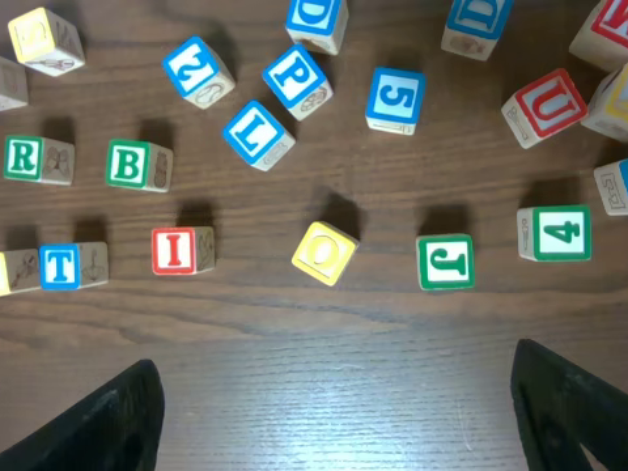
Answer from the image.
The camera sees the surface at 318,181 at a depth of 28 cm.
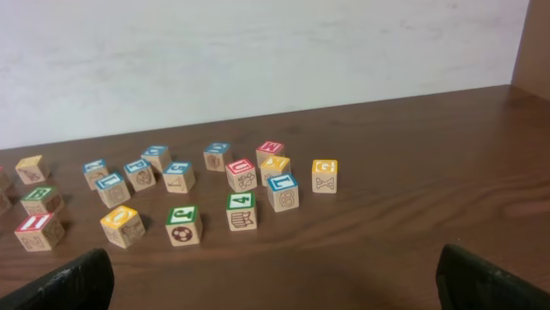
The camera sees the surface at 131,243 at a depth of 35 cm.
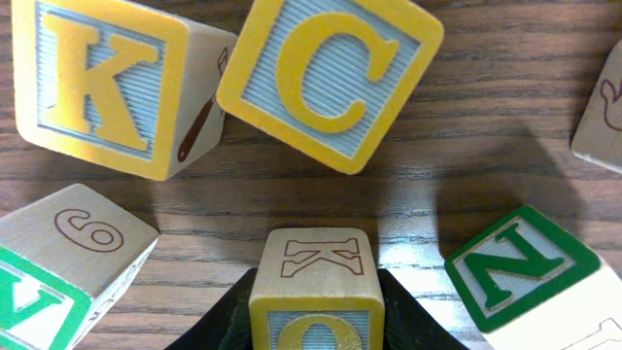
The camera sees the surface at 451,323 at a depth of 11 cm.
